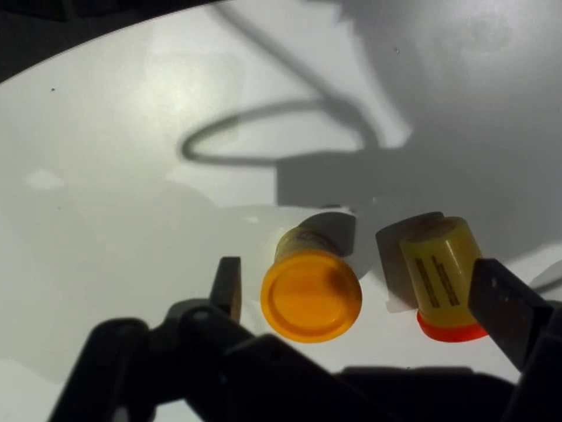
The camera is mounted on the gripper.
| the point at (315, 364) depth value | 9.0 cm. |
| dist the point at (60, 201) to the point at (450, 74) | 23.4 cm. |
| larger camera distance the point at (208, 49) or the point at (99, 352) | The point at (208, 49). |
| camera depth of the point at (450, 74) | 22.8 cm. |
| the point at (198, 150) z distance from camera | 24.5 cm. |
| the point at (60, 201) z distance from camera | 25.8 cm. |
| the point at (146, 125) camera distance | 24.0 cm. |
| line length the point at (146, 125) to the point at (99, 352) | 16.7 cm. |
